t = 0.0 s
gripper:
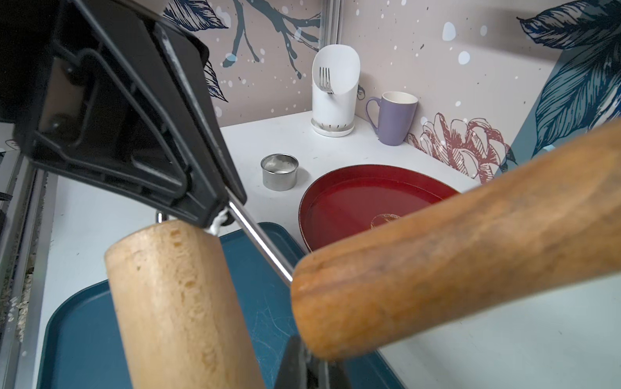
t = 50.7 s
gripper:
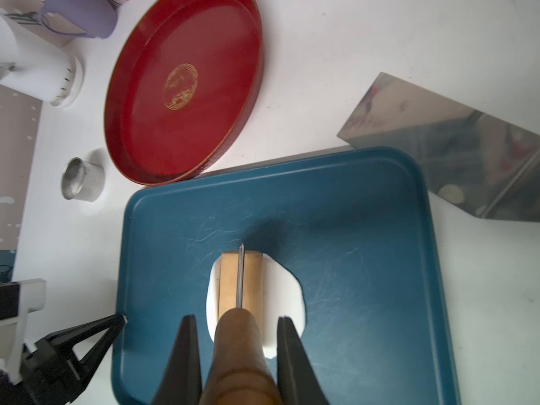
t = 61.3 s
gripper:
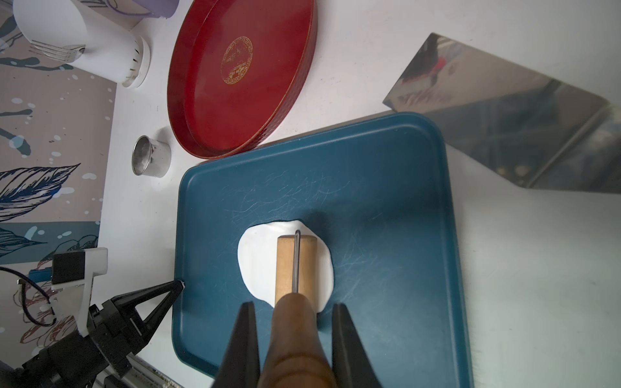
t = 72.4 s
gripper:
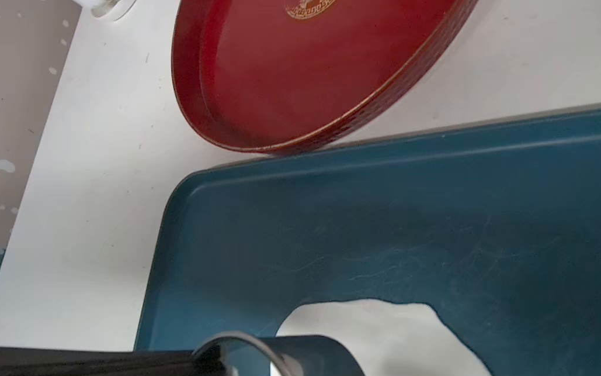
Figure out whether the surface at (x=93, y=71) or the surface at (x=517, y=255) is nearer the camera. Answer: The surface at (x=517, y=255)
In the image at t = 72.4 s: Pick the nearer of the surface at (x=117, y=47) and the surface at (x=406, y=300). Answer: The surface at (x=406, y=300)
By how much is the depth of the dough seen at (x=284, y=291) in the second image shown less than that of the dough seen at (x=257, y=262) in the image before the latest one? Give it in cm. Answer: 4.2 cm
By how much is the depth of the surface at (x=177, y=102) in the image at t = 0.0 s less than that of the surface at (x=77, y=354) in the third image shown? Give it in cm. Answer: 14.5 cm
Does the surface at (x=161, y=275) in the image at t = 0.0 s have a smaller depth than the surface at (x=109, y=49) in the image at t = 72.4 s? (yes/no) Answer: Yes
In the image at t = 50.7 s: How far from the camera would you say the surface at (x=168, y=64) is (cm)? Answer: ~35.9 cm
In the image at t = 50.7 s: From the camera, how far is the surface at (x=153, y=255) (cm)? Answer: ~31.0 cm
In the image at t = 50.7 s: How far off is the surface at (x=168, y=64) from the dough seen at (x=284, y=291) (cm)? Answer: ~36.8 cm
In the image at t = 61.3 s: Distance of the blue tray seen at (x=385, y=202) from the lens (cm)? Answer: ~20.5 cm
